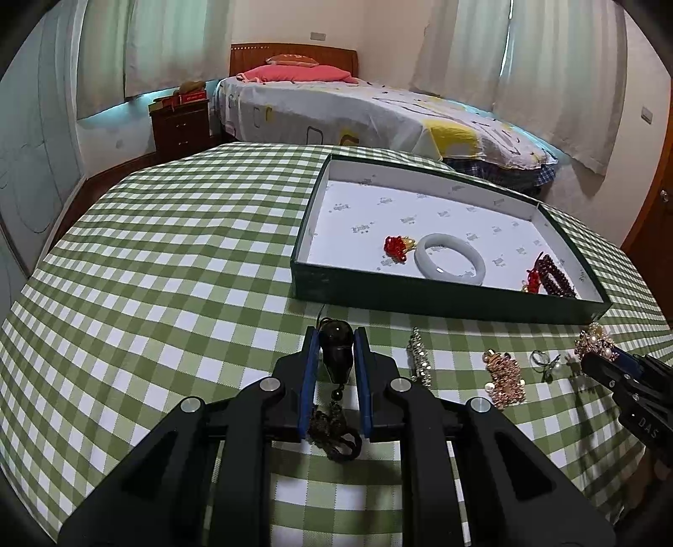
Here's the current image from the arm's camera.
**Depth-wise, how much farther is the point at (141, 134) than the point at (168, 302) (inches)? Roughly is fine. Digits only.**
52

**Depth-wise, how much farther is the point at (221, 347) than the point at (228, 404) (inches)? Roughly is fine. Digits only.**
3

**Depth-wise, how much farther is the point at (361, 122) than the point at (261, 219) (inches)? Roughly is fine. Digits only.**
13

